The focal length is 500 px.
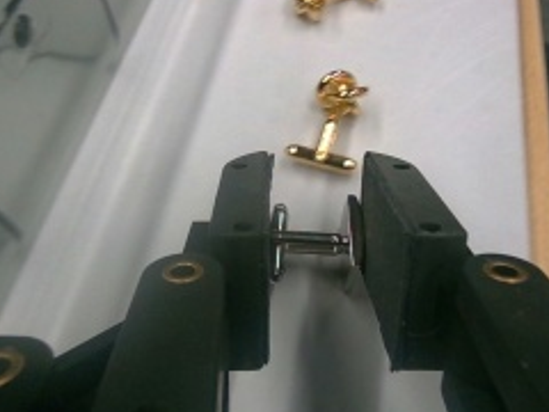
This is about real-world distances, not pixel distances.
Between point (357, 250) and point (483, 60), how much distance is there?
76 mm

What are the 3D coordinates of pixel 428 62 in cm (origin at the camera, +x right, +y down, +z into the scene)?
(4.4, -4.1, 14.0)

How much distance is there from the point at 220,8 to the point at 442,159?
82 mm

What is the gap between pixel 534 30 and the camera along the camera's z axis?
146 mm

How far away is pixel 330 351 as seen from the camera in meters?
0.104

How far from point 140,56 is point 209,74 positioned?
0.072 ft

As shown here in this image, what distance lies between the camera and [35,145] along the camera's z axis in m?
0.130

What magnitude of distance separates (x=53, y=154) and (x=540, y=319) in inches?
4.55

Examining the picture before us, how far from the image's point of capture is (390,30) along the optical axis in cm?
14.6

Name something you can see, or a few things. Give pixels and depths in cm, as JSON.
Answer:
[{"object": "silver cufflink", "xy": [309, 241], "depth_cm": 10.1}]

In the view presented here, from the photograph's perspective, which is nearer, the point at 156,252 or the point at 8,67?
the point at 156,252

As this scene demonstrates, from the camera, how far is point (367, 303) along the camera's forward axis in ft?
0.356

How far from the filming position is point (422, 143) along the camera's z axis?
127 millimetres

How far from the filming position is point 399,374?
0.101 meters

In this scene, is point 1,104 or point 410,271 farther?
point 1,104

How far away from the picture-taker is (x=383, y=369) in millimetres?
102

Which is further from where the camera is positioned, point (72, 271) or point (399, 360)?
point (72, 271)

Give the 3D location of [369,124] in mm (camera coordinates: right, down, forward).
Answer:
(25, -21, 131)
